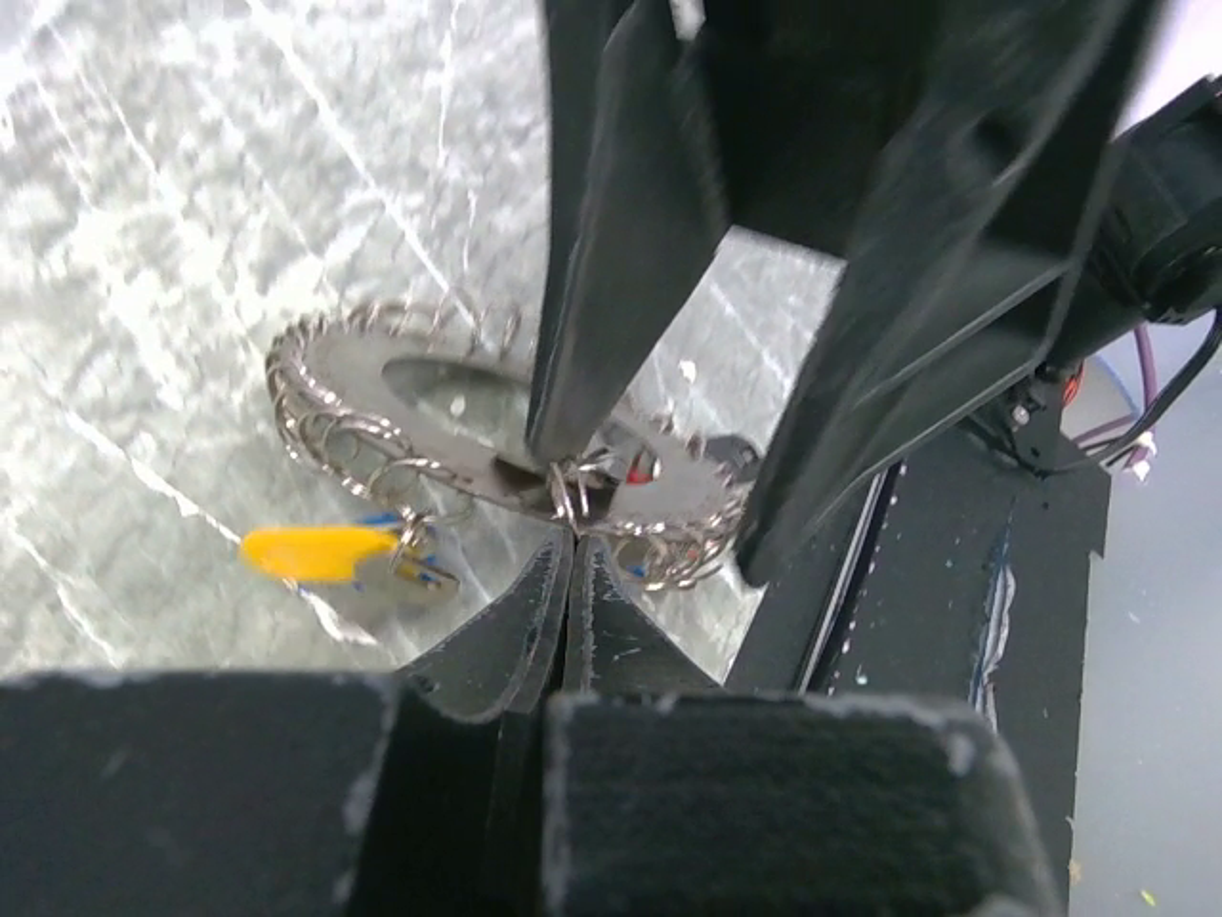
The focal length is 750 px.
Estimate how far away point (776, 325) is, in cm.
36.5
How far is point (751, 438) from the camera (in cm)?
32.2
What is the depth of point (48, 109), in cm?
25.5
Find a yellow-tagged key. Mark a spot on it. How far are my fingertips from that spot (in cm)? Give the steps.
Where the fingertips would meet: pixel (578, 552), depth ≈ 14.9 cm
Yellow-tagged key: pixel (308, 554), depth ≈ 21.8 cm
Forward = object depth - fingertip depth = 21.8 - 14.9 = 6.9 cm
Right of the fingertips ≈ -8.2 cm
Down from the fingertips ≈ 0.9 cm
Total distance = sqrt(forward^2 + right^2 + down^2) = sqrt(6.9^2 + (-8.2)^2 + 0.9^2) = 10.8 cm
